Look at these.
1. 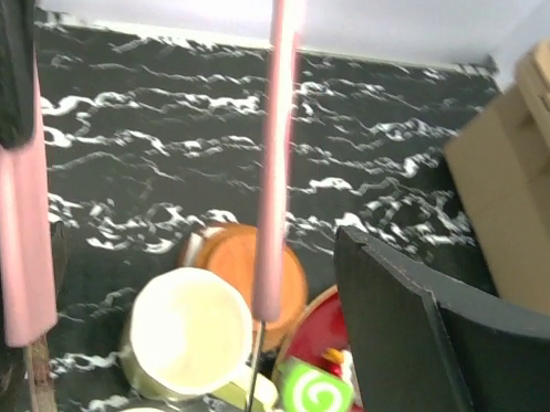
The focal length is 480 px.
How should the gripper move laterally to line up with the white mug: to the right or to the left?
left
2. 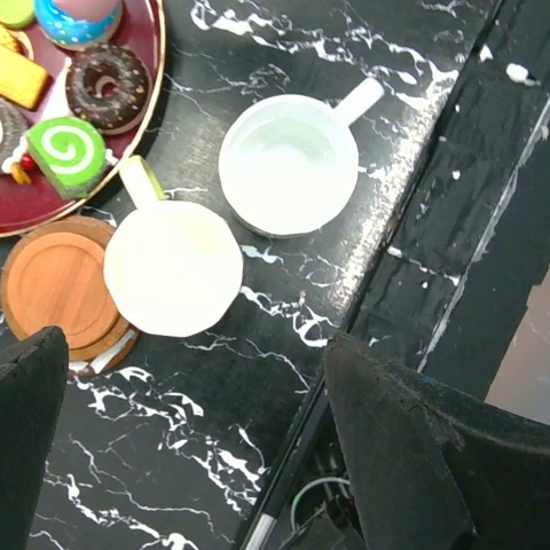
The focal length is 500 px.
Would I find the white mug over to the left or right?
left
